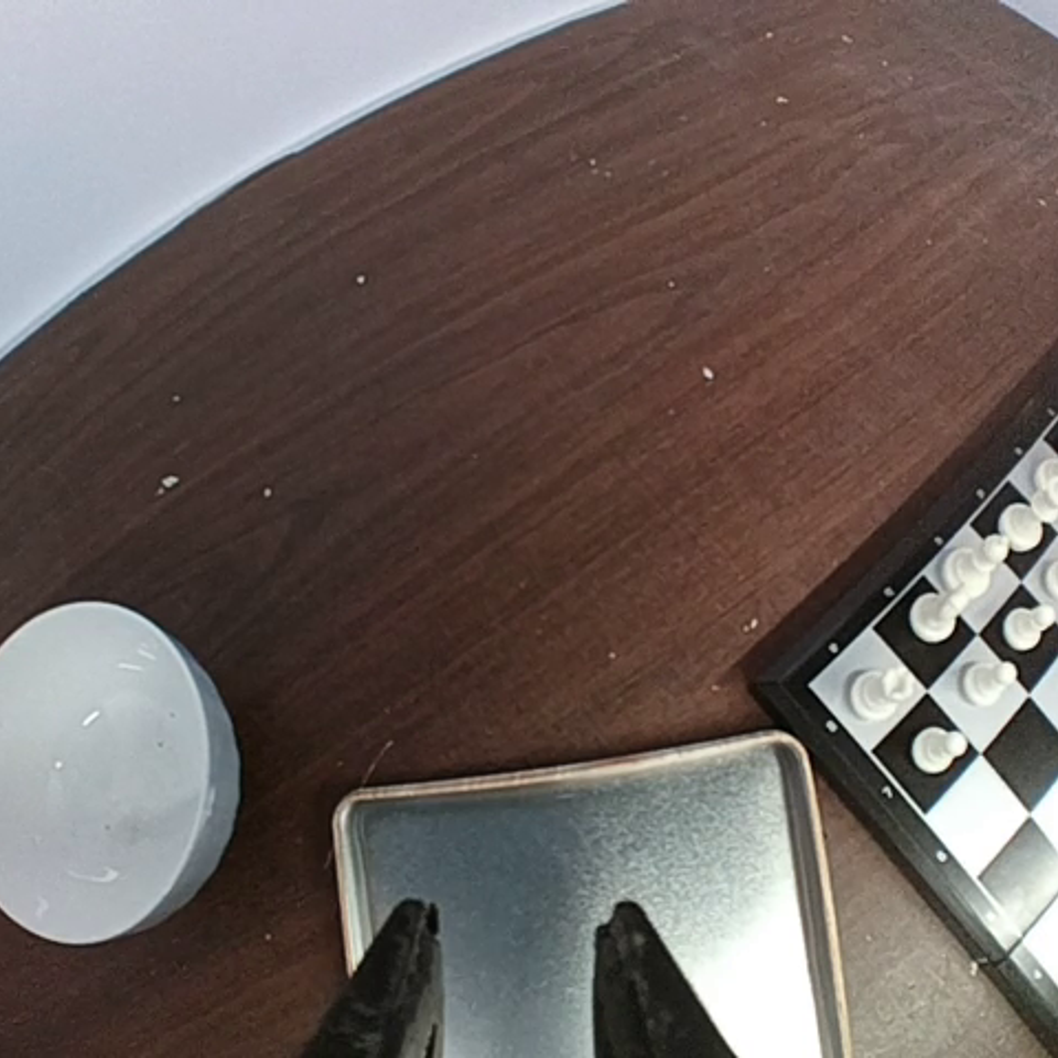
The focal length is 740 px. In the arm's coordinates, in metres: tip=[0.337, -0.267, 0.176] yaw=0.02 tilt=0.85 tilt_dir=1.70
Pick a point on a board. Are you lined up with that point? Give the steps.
Board: pixel (1050, 843)
Where the gripper would land if lowered vertically: (574, 891)
Offset right in the image ≈ 0.176 m
Offset up in the image ≈ -0.002 m
Image right, in the arm's axes = (cos(yaw), sin(yaw)) = (cos(0.02), sin(0.02)) = (1.000, 0.020)
Image up, in the arm's axes = (-sin(yaw), cos(yaw)) = (-0.020, 1.000)
Move = offset right · image right + offset up · image up = 0.176 · (1.000, 0.020) + (-0.002) · (-0.020, 1.000) = (0.176, 0.002) m
New position = tip + move = (0.337, -0.267) + (0.176, 0.002) = (0.513, -0.265) m
Length of the move = √(0.176² + 0.002²) = 0.176 m
Lined up (within 0.02 m)? 0.176 ≥ 0.02, so no
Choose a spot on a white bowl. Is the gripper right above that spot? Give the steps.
White bowl: pixel (95, 776)
Where the gripper would land if lowered vertically: (574, 891)
Offset right in the image ≈ -0.183 m
Offset up in the image ≈ 0.031 m
Image right, in the arm's axes = (cos(yaw), sin(yaw)) = (cos(0.02), sin(0.02)) = (1.000, 0.020)
Image up, in the arm's axes = (-sin(yaw), cos(yaw)) = (-0.020, 1.000)
Move = offset right · image right + offset up · image up = -0.183 · (1.000, 0.020) + 0.031 · (-0.020, 1.000) = (-0.184, 0.027) m
New position = tip + move = (0.337, -0.267) + (-0.184, 0.027) = (0.153, -0.240) m
Length of the move = √((-0.184)² + 0.027²) = 0.186 m
Lined up (within 0.02 m)? 0.186 ≥ 0.02, so no
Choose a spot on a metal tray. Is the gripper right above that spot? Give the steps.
Metal tray: pixel (702, 836)
Where the gripper would land if lowered vertically: (574, 891)
Offset right in the image ≈ 0.045 m
Offset up in the image ≈ 0.017 m
Image right, in the arm's axes = (cos(yaw), sin(yaw)) = (cos(0.02), sin(0.02)) = (1.000, 0.020)
Image up, in the arm's axes = (-sin(yaw), cos(yaw)) = (-0.020, 1.000)
Move = offset right · image right + offset up · image up = 0.045 · (1.000, 0.020) + 0.017 · (-0.020, 1.000) = (0.045, 0.018) m
New position = tip + move = (0.337, -0.267) + (0.045, 0.018) = (0.382, -0.249) m
Length of the move = √(0.045² + 0.018²) = 0.048 m
Lined up (within 0.02 m)? 0.048 ≥ 0.02, so no
